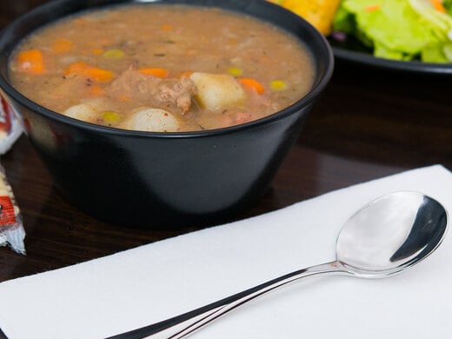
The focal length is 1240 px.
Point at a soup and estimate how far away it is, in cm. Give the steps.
Position in the image: (161, 67)
Opposite edges: (9, 64), (312, 69)
Span in pixels = √((312 − 9)² + (69 − 64)²) = 303 px
Actual span ≈ 13.1 cm
Depth = focal length × actual span ÷ span in pixels = 1240 × 13.1 ÷ 303 = 53.6 cm
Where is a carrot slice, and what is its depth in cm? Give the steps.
Position in the image: (89, 71)
Opposite edges: (67, 67), (113, 76)
Span in pixels = √((113 − 67)² + (76 − 67)²) = 47 px
Actual span ≈ 2.0 cm
Depth = focal length × actual span ÷ span in pixels = 1240 × 2.0 ÷ 47 = 52.8 cm
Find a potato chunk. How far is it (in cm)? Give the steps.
Position in the image: (151, 121)
Opposite edges: (124, 121), (178, 122)
Span in pixels = √((178 − 124)² + (122 − 121)²) = 54 px
Actual span ≈ 2.1 cm
Depth = focal length × actual span ÷ span in pixels = 1240 × 2.1 ÷ 54 = 48.2 cm
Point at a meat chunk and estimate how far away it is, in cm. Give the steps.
Position in the image: (155, 89)
Opposite edges: (112, 83), (194, 95)
Span in pixels = √((194 − 112)² + (95 − 83)²) = 83 px
Actual span ≈ 3.4 cm
Depth = focal length × actual span ÷ span in pixels = 1240 × 3.4 ÷ 83 = 50.8 cm
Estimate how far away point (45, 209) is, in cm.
53.1
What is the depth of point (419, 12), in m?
0.644
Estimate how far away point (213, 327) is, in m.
0.458
